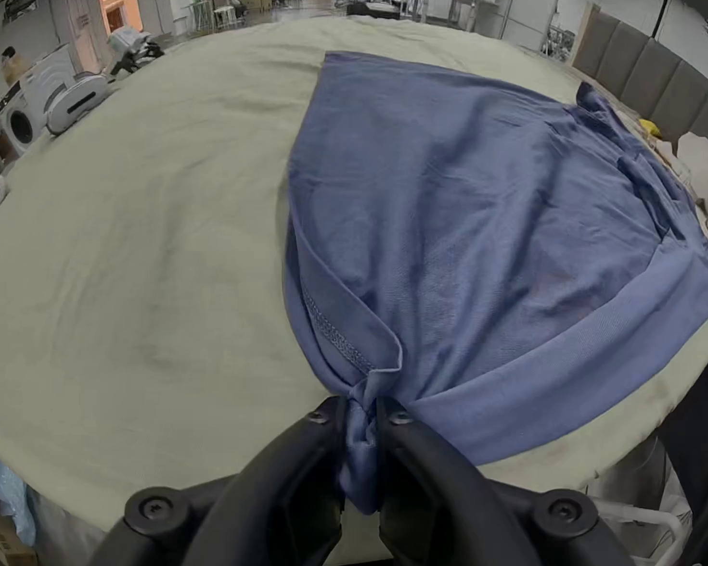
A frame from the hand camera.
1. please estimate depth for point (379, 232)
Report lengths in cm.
15.5
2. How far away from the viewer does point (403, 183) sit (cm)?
17.0
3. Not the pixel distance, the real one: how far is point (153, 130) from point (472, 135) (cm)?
33.3
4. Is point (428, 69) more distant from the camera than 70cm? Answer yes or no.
no
